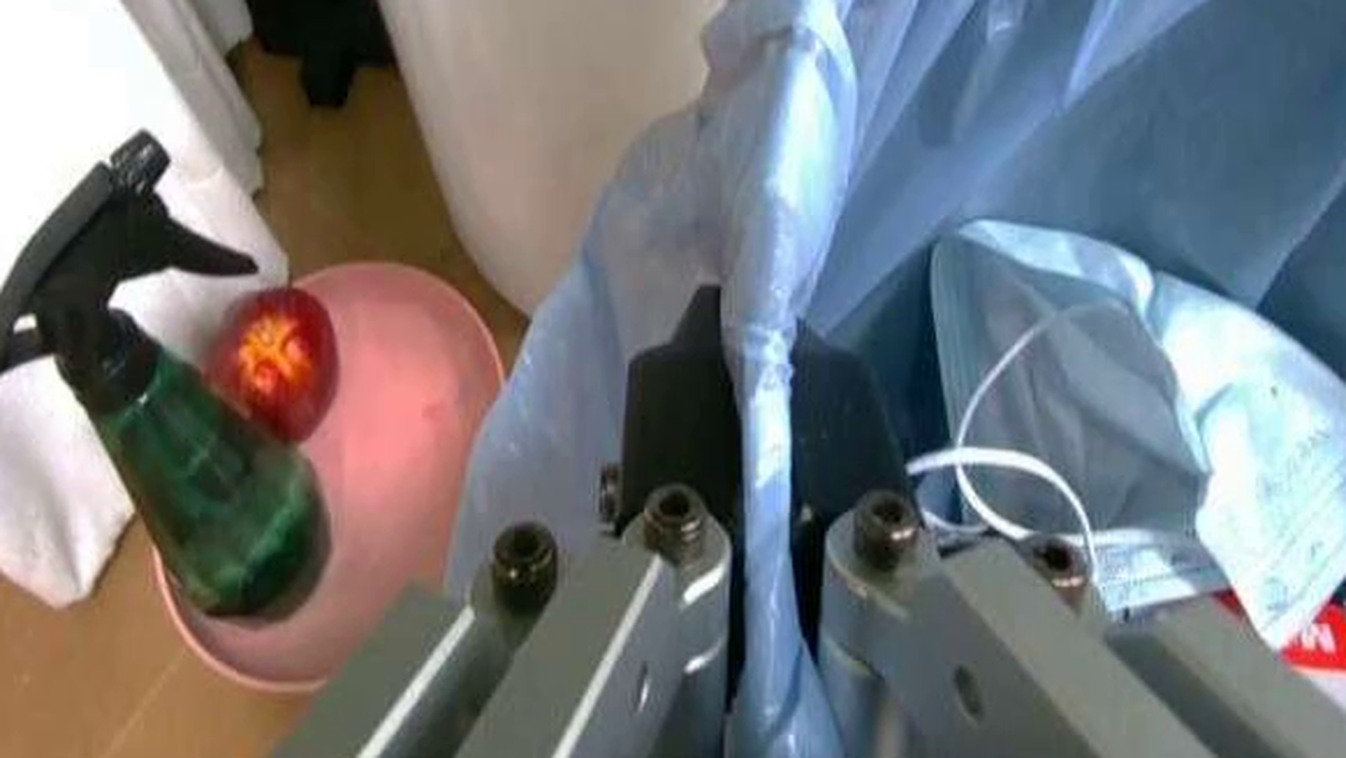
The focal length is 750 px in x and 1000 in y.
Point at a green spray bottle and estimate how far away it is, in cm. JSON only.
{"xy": [225, 499], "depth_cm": 36.7}
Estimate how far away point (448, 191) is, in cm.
49.1
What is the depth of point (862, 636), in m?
0.091
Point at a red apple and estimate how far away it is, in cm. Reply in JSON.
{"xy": [272, 360], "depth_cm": 41.4}
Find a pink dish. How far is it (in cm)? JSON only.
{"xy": [420, 362], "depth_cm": 49.2}
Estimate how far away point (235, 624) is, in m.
0.415
